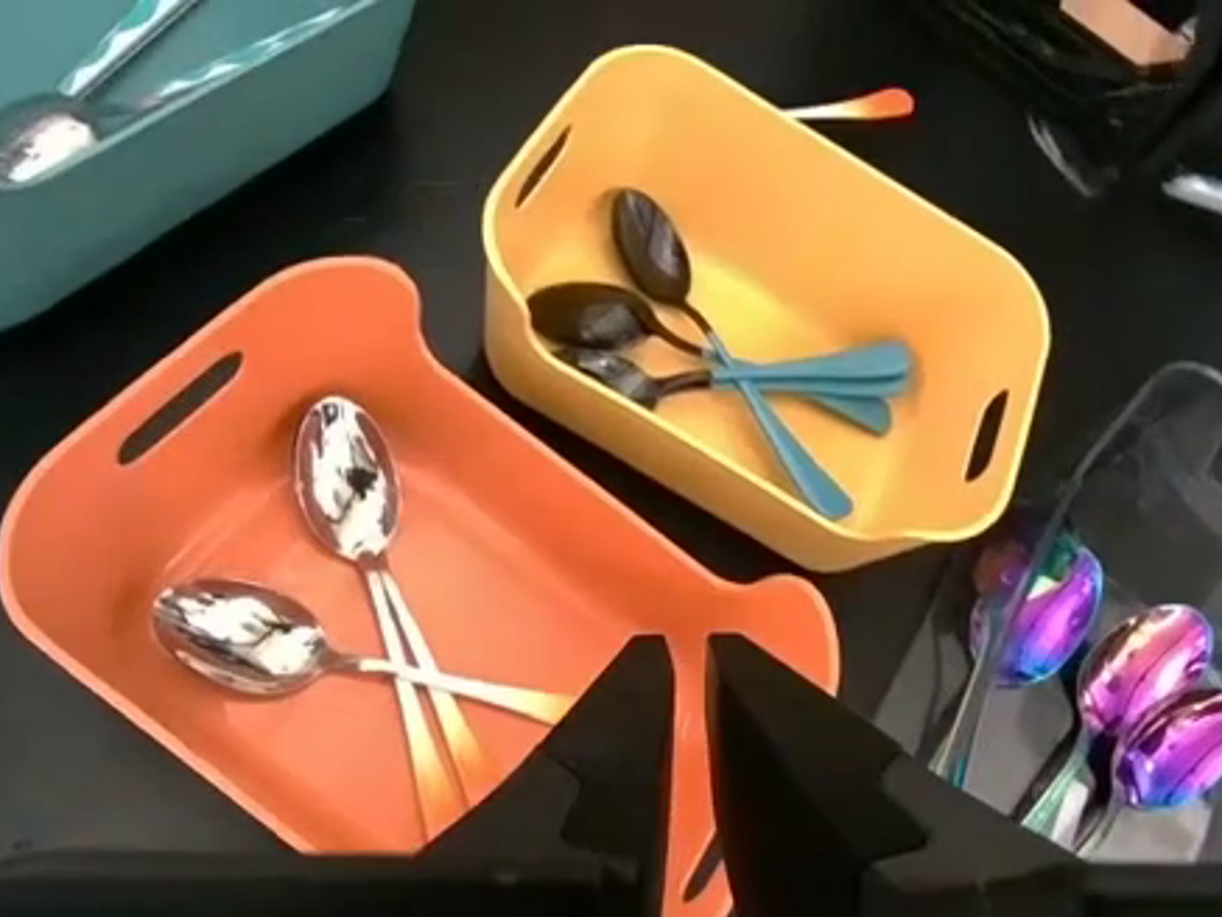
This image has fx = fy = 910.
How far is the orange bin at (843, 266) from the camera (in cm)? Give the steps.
True size: about 15.1 cm
Opposite edges: (665, 482), (862, 163)
Apparent size = sqrt((862 - 665)^2 + (482 - 163)^2) = 375 px
Distance from the camera = focal length * true size / apparent size = 910 * 15.1 / 375 = 36.6 cm
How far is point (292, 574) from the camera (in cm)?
30.6
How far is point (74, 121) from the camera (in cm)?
34.2
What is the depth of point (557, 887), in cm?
3.4
